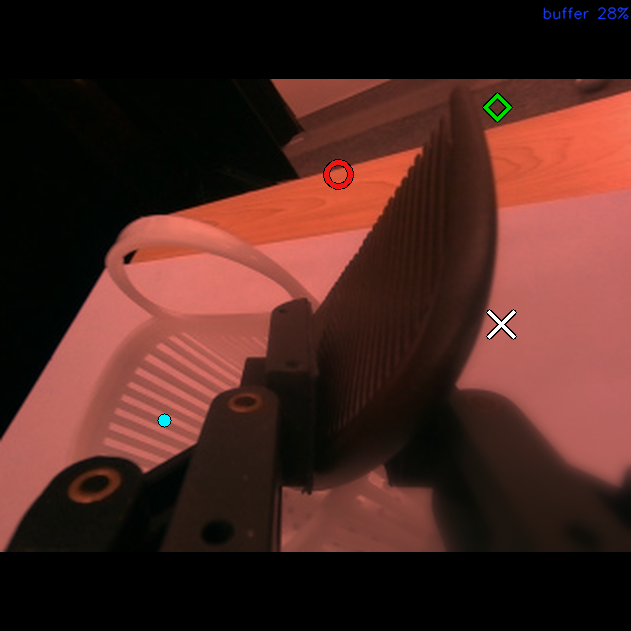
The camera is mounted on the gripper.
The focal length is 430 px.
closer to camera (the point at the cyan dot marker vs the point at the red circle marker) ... The point at the cyan dot marker.
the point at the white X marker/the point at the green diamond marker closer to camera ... The point at the white X marker.
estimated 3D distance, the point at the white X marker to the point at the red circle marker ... 9.1 inches.
